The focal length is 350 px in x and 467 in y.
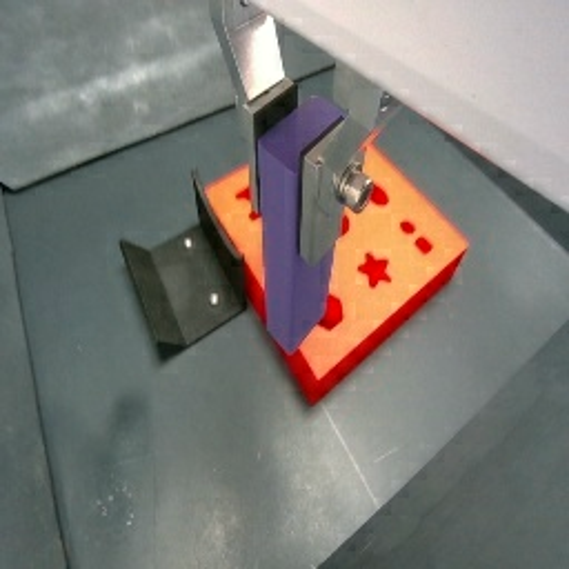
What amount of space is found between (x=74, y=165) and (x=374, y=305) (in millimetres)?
451

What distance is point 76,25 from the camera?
0.496 meters

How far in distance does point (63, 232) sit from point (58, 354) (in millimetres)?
142

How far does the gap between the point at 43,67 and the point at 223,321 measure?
38.5 centimetres

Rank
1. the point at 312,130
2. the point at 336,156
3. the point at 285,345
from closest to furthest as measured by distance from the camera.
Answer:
the point at 336,156 → the point at 312,130 → the point at 285,345

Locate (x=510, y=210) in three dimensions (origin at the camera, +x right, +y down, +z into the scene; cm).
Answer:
(33.9, -8.2, 50.2)

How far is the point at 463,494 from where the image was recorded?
28.5 centimetres

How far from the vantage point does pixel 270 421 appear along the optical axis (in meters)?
0.351

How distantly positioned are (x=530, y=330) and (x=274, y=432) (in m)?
0.319

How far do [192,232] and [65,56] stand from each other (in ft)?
0.909

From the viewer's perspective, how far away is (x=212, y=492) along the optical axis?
319 millimetres

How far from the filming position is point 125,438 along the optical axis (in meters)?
0.338

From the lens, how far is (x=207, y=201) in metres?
0.403

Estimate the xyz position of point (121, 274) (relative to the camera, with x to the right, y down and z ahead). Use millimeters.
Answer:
(-194, -9, 427)

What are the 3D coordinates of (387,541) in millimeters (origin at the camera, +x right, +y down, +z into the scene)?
(90, 157, 281)

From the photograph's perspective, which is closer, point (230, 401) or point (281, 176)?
point (281, 176)

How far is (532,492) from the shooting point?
0.262 metres

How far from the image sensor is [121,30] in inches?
20.36

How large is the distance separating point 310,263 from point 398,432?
0.248m

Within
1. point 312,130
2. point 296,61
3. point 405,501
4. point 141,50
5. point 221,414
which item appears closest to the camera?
point 312,130

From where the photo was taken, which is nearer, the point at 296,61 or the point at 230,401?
the point at 230,401

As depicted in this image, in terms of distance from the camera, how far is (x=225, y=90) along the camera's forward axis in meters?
0.581

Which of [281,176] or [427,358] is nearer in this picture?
[281,176]
